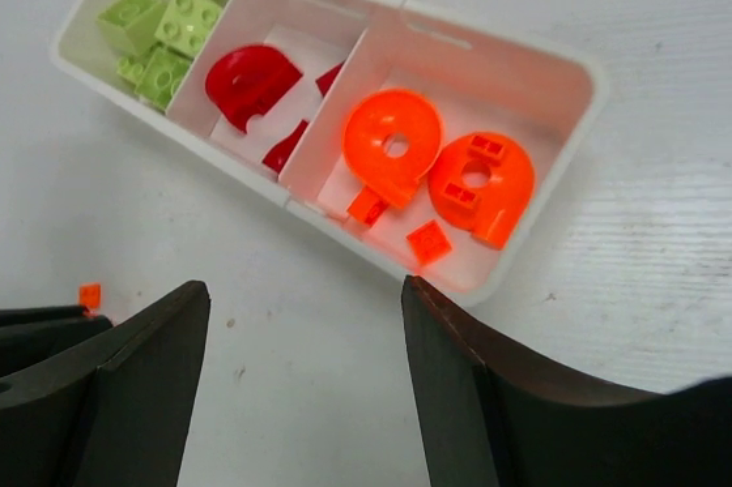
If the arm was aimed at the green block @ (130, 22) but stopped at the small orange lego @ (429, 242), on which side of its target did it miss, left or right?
right
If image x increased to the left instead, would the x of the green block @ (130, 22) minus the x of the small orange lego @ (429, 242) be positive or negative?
positive
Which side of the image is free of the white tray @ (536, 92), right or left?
left
